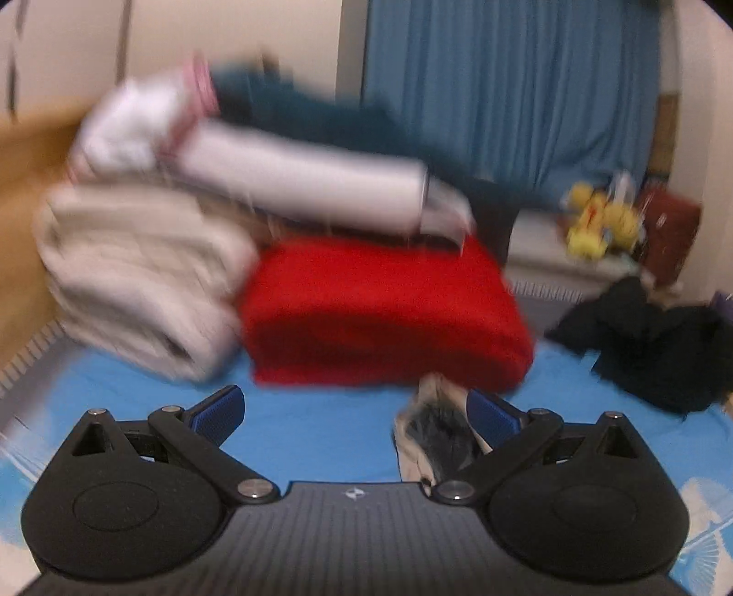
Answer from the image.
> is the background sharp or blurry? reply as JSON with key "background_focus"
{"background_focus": "blurry"}
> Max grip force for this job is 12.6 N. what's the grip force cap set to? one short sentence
The grip force cap is 12.6 N.
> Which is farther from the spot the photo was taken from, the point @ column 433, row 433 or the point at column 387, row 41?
The point at column 387, row 41
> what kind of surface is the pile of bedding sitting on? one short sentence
It's on what looks like a bed with a blue patterned sheet.
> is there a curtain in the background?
Yes, there is.
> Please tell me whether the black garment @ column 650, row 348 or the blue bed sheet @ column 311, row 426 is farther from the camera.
The black garment
